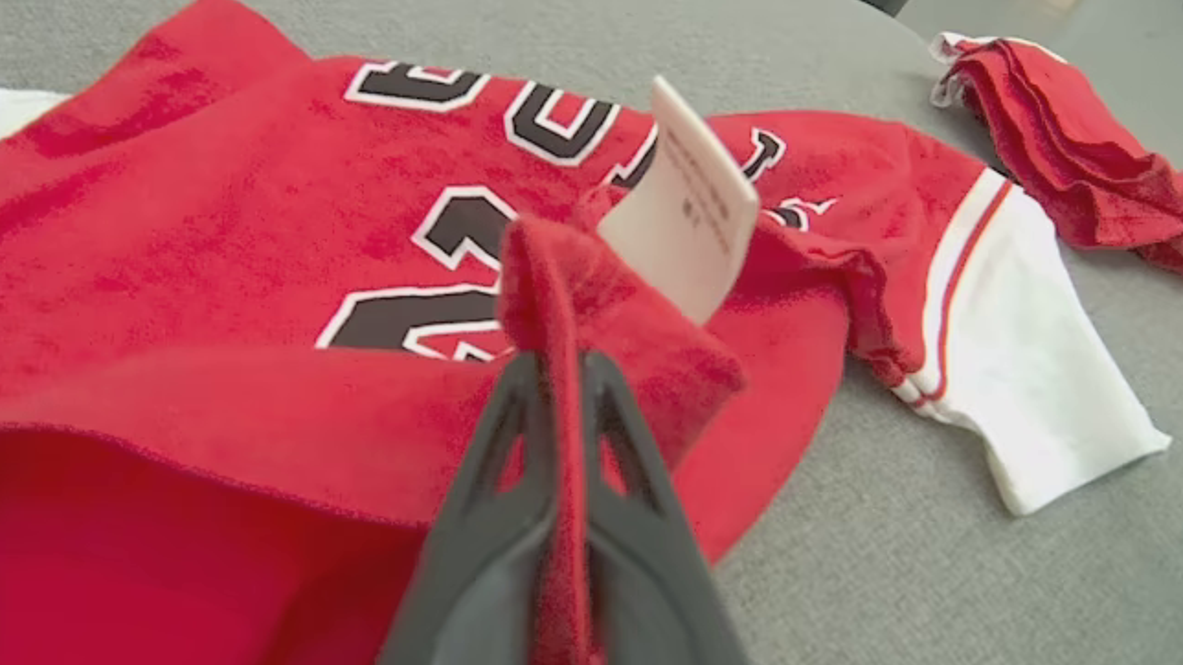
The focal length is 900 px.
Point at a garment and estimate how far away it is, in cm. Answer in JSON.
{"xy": [1134, 206], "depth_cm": 41.5}
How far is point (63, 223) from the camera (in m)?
0.187
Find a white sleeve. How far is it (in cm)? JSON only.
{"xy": [1027, 390], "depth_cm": 30.7}
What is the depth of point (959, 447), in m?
0.284
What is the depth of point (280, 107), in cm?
21.7
